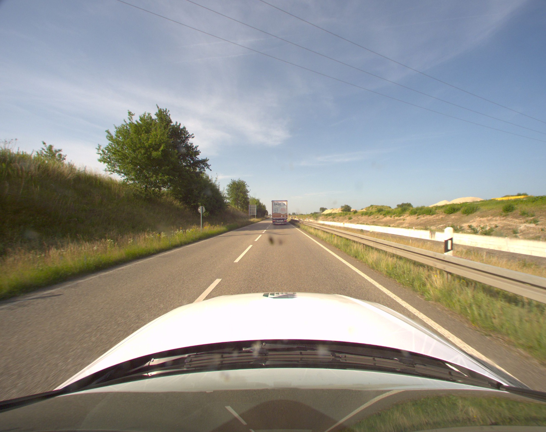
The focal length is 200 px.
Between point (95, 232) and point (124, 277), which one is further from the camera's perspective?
point (95, 232)

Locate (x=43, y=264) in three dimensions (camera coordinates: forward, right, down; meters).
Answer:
(5.25, -6.01, 1.26)

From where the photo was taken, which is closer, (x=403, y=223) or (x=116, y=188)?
(x=116, y=188)

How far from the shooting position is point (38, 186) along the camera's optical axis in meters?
11.1

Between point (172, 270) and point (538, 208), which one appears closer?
point (172, 270)

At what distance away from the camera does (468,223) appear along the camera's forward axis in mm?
46763

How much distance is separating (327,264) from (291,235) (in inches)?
376

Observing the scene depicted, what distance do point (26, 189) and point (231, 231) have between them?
14.1 metres

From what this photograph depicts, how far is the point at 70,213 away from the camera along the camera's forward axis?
1041 centimetres

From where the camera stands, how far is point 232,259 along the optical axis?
7.36m

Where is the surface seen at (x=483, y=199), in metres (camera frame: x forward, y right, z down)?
(54.93, 55.53, -3.95)

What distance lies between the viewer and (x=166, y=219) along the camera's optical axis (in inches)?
733

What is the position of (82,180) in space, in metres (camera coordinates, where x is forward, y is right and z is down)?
(14.84, -14.08, -2.48)

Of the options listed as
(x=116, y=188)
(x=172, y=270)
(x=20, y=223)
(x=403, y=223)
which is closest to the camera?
(x=172, y=270)

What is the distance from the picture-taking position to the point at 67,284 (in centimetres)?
505

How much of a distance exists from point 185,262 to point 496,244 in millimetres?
41140

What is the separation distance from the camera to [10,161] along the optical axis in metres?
10.2

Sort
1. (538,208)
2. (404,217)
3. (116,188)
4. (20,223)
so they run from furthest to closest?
(404,217) → (538,208) → (116,188) → (20,223)

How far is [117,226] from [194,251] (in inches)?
258

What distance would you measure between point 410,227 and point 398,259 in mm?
54127

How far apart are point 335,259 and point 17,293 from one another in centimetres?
799

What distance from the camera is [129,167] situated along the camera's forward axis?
18.3 metres

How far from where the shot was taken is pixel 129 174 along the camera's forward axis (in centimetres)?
2081
